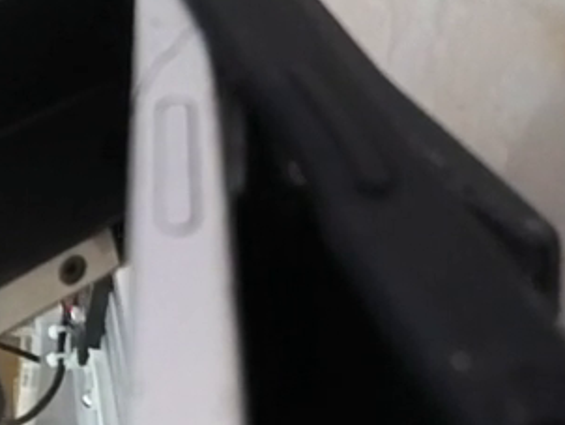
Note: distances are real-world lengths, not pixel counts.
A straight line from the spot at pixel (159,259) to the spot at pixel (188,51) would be 0.028 m long.
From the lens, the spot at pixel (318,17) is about 0.097 m away.
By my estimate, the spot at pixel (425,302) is 0.066 m from the camera.
